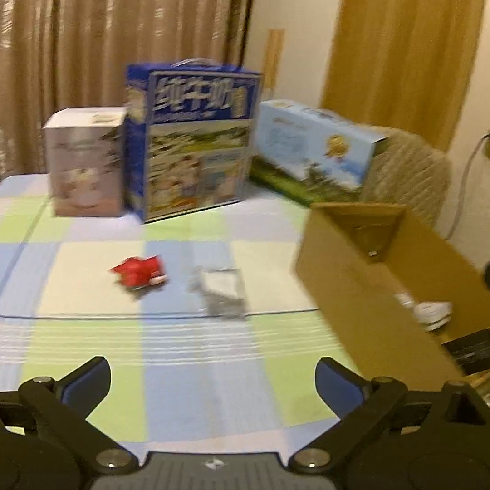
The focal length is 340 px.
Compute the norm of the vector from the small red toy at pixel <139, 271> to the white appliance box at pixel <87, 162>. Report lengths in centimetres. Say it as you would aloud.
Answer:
twenty-three centimetres
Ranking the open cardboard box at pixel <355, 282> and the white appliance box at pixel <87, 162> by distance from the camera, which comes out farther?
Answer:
the white appliance box
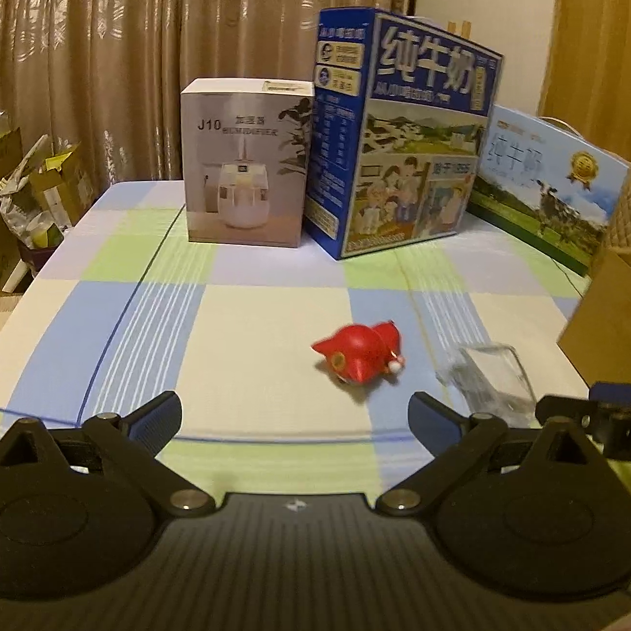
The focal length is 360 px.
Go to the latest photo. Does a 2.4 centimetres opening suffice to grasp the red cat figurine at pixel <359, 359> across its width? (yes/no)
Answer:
no
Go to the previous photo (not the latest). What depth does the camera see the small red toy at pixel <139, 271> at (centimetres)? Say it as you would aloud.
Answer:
forty-five centimetres
